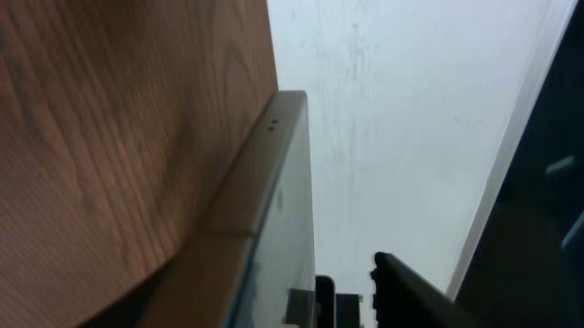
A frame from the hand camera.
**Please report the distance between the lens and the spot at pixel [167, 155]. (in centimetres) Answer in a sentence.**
The z-distance from the camera to the spot at pixel [167, 155] is 35.7 cm.

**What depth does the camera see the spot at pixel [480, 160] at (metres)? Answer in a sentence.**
From the viewpoint of this photo, the spot at pixel [480, 160] is 0.448 m away.

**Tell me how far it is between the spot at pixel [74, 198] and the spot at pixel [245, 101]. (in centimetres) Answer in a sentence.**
The spot at pixel [245, 101] lies at a distance from the spot at pixel [74, 198] of about 25.9 cm.

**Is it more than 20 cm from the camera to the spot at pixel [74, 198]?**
yes

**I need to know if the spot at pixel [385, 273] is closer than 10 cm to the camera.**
yes

